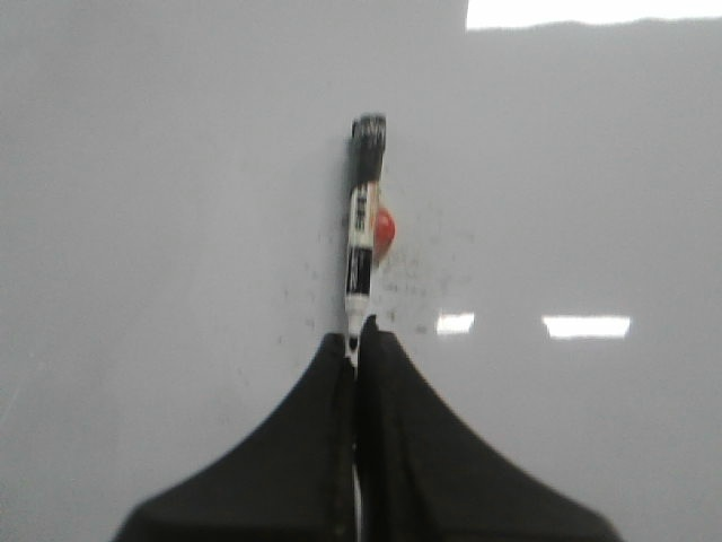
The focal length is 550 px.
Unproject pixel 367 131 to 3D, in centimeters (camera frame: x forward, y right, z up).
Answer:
(33.7, 0.3, 7.0)

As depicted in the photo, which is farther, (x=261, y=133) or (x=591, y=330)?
(x=261, y=133)

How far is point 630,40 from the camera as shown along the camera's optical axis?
14.47 inches

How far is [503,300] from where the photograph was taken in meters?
0.340

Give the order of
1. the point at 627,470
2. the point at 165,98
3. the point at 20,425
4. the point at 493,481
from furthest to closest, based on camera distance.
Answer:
the point at 165,98 > the point at 20,425 > the point at 627,470 > the point at 493,481

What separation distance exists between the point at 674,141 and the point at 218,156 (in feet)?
0.965

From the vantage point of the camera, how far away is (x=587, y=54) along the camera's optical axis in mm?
368

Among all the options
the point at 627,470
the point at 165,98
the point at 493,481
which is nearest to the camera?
the point at 493,481

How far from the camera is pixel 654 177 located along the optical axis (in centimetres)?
35.0

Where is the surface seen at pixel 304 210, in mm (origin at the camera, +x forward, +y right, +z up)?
(359, -38, 23)

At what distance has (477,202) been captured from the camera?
0.353 m

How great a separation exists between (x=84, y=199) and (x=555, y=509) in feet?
1.231

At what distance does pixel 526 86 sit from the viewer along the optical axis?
366 millimetres

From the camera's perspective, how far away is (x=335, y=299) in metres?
0.346

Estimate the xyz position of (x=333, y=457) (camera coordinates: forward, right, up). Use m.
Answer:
(0.073, -0.004, -0.028)

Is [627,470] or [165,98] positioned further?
[165,98]

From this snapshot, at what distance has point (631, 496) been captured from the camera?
0.314 meters

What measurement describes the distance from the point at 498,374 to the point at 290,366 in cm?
12.5

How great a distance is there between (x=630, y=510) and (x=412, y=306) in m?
0.165

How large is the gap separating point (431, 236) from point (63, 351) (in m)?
0.242

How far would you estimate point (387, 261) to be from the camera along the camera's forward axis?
349mm

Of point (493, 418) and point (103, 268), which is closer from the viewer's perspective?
point (493, 418)

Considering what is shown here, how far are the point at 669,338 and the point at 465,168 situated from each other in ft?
0.518
